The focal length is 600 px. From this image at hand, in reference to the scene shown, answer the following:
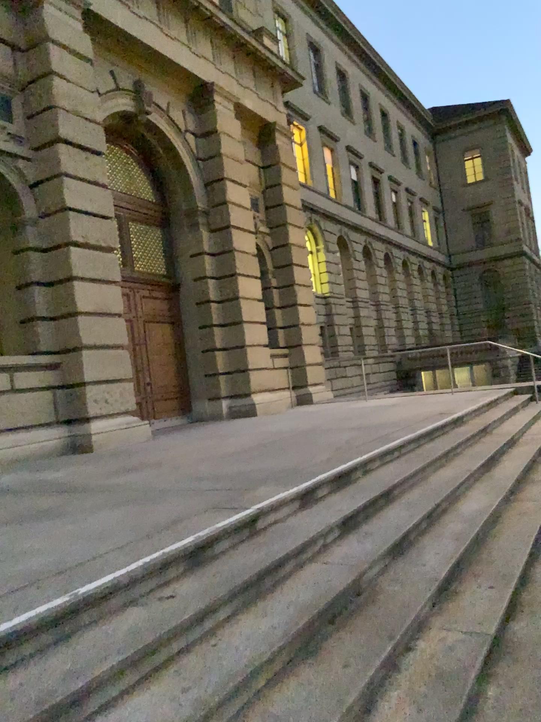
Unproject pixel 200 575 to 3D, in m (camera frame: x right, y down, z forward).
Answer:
(-0.32, 1.02, 2.75)

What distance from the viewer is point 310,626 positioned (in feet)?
8.80

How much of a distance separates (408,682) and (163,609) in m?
1.04

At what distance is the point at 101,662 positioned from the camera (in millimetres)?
2029

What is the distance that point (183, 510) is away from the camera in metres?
3.64

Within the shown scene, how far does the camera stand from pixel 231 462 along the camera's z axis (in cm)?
497

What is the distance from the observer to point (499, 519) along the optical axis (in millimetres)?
4645

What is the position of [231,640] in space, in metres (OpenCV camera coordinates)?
(-0.15, 1.13, 2.36)

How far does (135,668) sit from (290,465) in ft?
8.64

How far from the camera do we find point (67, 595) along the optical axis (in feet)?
7.57

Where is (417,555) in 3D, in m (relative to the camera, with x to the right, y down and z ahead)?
(0.88, 1.21, 3.58)

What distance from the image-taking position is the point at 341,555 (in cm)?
329

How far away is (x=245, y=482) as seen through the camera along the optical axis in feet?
14.0

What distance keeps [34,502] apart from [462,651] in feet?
10.1

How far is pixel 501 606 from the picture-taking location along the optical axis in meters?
3.21

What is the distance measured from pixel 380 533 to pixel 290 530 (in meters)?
0.63
